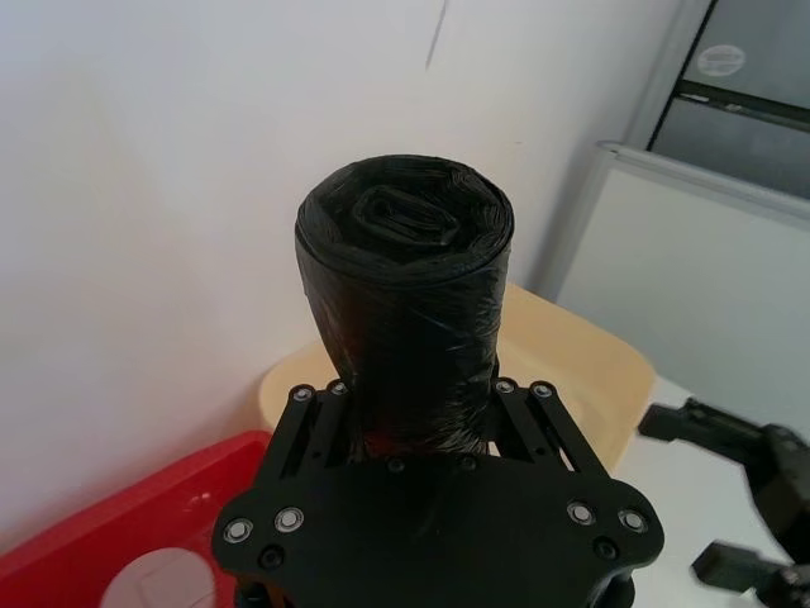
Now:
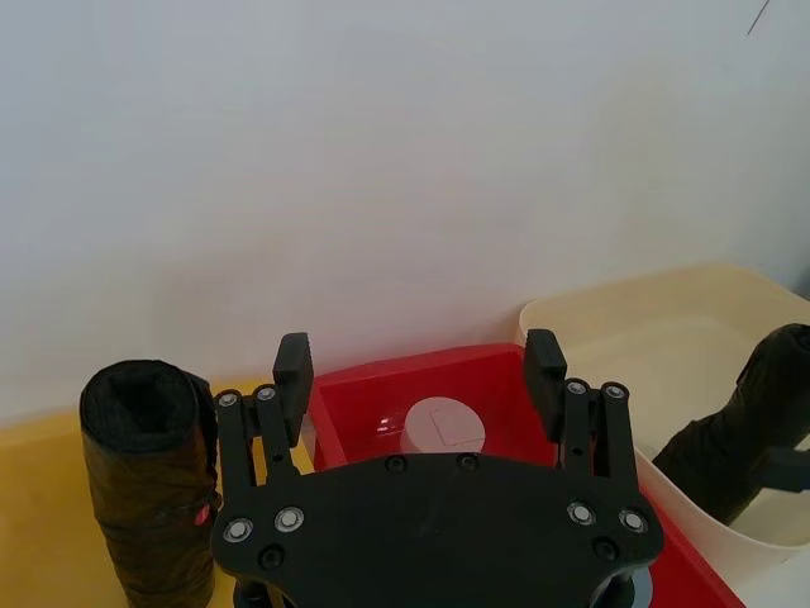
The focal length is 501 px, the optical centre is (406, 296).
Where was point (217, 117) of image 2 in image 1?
out of view
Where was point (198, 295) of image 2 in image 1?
out of view
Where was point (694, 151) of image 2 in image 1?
hidden
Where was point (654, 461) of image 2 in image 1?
hidden
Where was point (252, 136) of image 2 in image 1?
out of view
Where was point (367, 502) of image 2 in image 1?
on the gripper
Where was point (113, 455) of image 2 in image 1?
moved
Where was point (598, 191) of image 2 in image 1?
hidden
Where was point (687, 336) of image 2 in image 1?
hidden
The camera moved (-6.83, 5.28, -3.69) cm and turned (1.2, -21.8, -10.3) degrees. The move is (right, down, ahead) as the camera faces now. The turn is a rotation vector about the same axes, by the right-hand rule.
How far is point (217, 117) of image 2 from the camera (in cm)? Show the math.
In image 1: out of view, so can't triangulate
Estimated depth ≈ 25.7 cm
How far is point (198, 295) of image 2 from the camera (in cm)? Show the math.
In image 1: out of view, so can't triangulate
Estimated depth ≈ 29.8 cm
